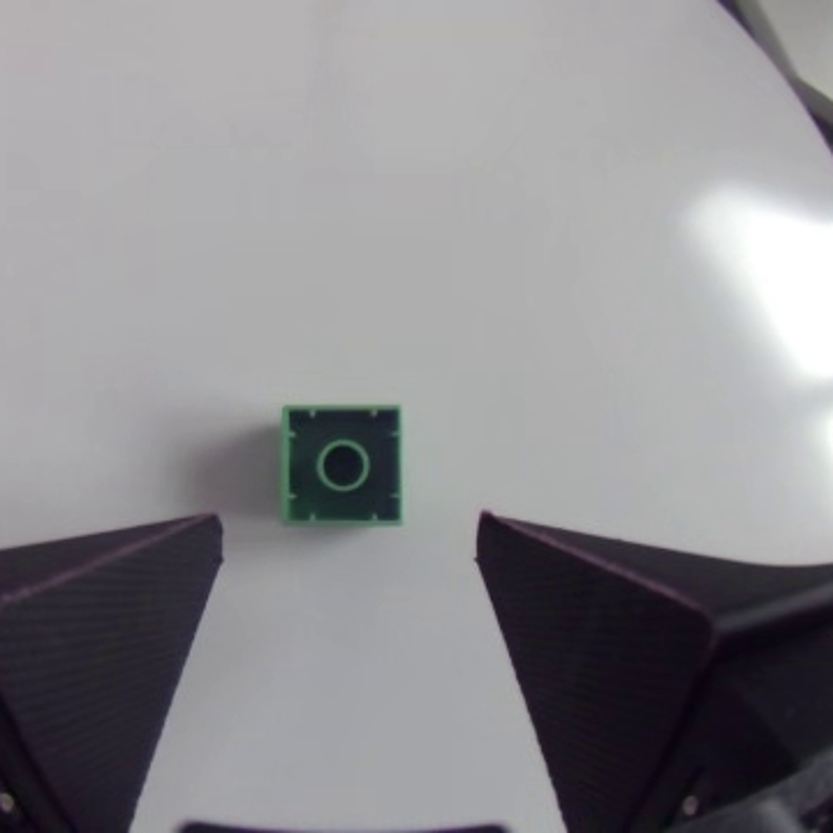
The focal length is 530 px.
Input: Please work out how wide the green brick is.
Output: 31 mm
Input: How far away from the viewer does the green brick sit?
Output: 139 mm
